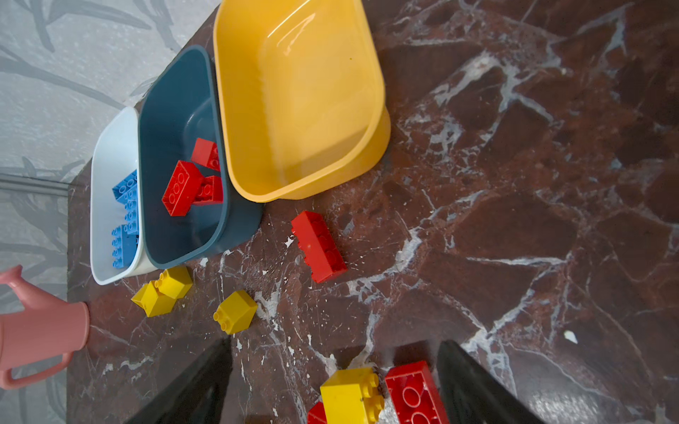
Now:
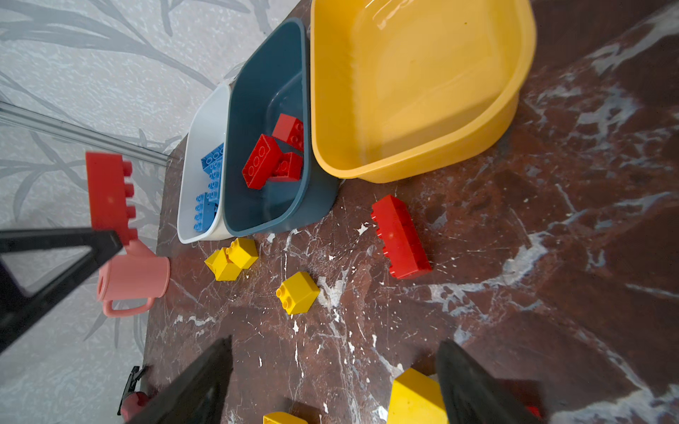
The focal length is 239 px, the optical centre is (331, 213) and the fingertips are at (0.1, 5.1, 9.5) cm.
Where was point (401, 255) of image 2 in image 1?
[319, 261]
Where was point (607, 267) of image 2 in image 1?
[456, 247]
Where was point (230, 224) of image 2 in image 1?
[154, 257]
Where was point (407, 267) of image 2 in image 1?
[325, 271]
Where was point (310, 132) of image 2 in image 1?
[225, 160]
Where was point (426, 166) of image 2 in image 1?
[333, 182]
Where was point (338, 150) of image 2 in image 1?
[255, 175]
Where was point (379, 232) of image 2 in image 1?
[299, 245]
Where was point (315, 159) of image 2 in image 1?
[233, 186]
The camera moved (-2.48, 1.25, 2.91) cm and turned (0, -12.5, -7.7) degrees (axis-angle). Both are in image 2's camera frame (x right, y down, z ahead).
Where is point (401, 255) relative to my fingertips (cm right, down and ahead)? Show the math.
In image 1: (319, 261)
Lens distortion: small
With the camera's turn undone = (319, 261) rotated by (0, 12.5, 7.7) degrees = (365, 263)
Disparity in x = 365 − 401 = -36 px
Pixels from centre = 365 − 331 = 34 px
Depth = (focal length × move right − pixels from centre × move ahead) ÷ disparity = (239 × (-2.48) − 34 × 2.91) ÷ (-36) = (-592.72 − 98.94) ÷ (-36) = -691.66 ÷ (-36) = 19.2 cm
Right of the camera ≈ 5.6 cm
Down from the camera ≈ 3.1 cm
Offset = (right, down, depth) − fingertips = (5.6, 3.1, 19.2) − (0.1, 5.1, 9.5) = (5.5, -2.0, 9.7) cm
Between the fingers? no
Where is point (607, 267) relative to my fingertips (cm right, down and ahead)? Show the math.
In image 1: (456, 247)
Lens distortion: small
With the camera's turn undone = (456, 247) rotated by (0, 12.5, 7.7) degrees = (525, 275)
Disparity in x = 525 − 607 = -82 px
Pixels from centre = 525 − 331 = 194 px
Depth = (focal length × move right − pixels from centre × move ahead) ÷ disparity = (239 × (-2.48) − 194 × 2.91) ÷ (-82) = (-592.72 − 564.54) ÷ (-82) = -1157.26 ÷ (-82) = 14.1 cm
Right of the camera ≈ 16.4 cm
Down from the camera ≈ 3.0 cm
Offset = (right, down, depth) − fingertips = (16.4, 3.0, 14.1) − (0.1, 5.1, 9.5) = (16.3, -2.1, 4.6) cm
Between the fingers? no
